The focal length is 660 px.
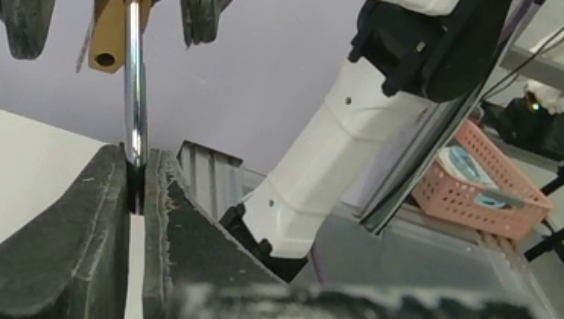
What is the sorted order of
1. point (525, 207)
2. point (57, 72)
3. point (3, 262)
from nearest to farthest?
1. point (3, 262)
2. point (57, 72)
3. point (525, 207)

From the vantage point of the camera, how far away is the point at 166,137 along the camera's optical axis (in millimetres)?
938

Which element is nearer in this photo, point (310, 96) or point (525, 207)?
point (310, 96)

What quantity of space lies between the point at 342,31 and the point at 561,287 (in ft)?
7.701

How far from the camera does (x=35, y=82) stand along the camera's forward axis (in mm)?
852

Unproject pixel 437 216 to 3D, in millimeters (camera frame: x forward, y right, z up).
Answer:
(1126, 239, -87)

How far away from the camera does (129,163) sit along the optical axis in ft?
0.418

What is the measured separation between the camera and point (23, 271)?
76 mm

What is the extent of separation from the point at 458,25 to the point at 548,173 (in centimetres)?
175.9

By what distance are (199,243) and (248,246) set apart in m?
0.547

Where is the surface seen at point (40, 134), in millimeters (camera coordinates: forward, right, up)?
(821, -314, 31)

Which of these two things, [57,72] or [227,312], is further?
[57,72]

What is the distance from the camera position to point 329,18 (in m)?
0.858

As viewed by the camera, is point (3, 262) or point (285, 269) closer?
point (3, 262)

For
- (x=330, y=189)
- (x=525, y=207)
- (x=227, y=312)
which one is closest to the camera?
(x=227, y=312)

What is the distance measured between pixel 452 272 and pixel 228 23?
0.490 metres

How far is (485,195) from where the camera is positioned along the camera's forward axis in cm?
112.1

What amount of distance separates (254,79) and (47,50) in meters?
0.281

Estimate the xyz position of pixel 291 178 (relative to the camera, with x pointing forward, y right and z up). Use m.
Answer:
(0.602, 0.005, -0.016)

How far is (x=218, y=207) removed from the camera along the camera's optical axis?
2.888 ft

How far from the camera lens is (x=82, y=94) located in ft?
2.864

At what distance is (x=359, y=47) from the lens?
55.5cm

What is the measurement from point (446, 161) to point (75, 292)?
1134 mm
